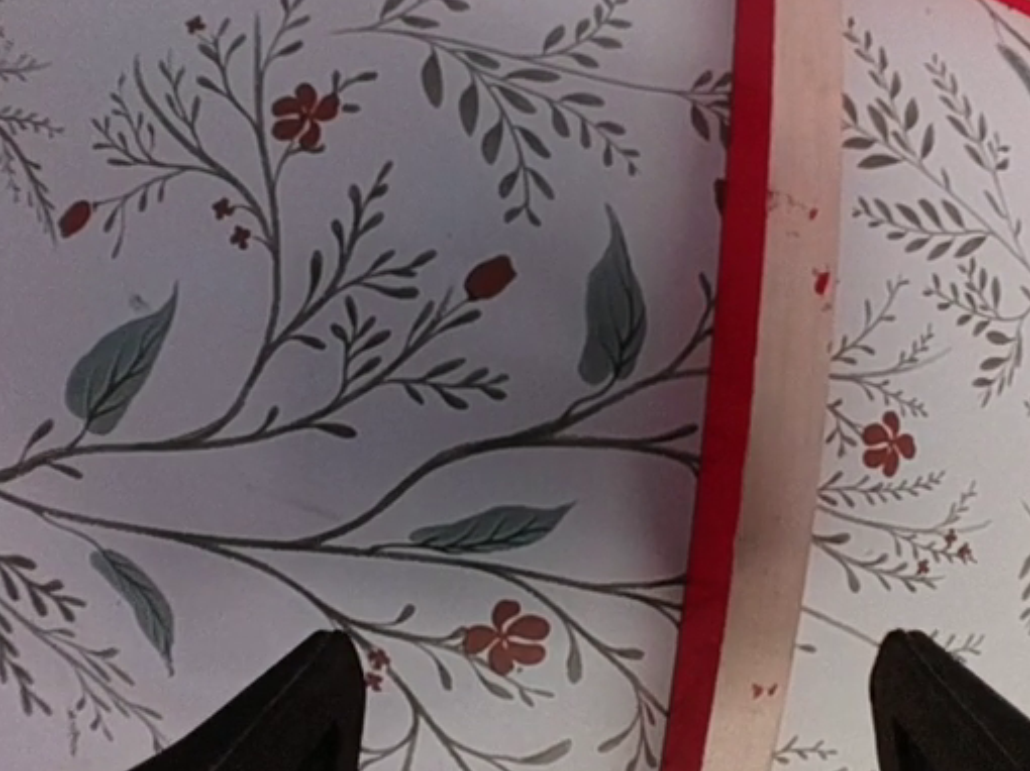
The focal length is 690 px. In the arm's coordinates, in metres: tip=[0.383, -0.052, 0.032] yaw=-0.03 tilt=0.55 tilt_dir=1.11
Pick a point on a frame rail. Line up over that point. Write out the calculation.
Frame rail: pixel (766, 358)
Where the gripper would land: (577, 606)
Offset right in the image ≈ 0.030 m
Offset up in the image ≈ 0.048 m
Image right, in the arm's axes = (cos(yaw), sin(yaw)) = (cos(-0.03), sin(-0.03)) = (1.000, -0.030)
Image up, in the arm's axes = (-sin(yaw), cos(yaw)) = (0.030, 1.000)
Move = offset right * image right + offset up * image up = 0.030 * (1.000, -0.030) + 0.048 * (0.030, 1.000) = (0.031, 0.047) m
New position = tip + move = (0.383, -0.052) + (0.031, 0.047) = (0.414, -0.005) m
Length of the move = sqrt(0.031^2 + 0.047^2) = 0.056 m
Lined up already (within 0.02 m)? 0.056 >= 0.02, so no
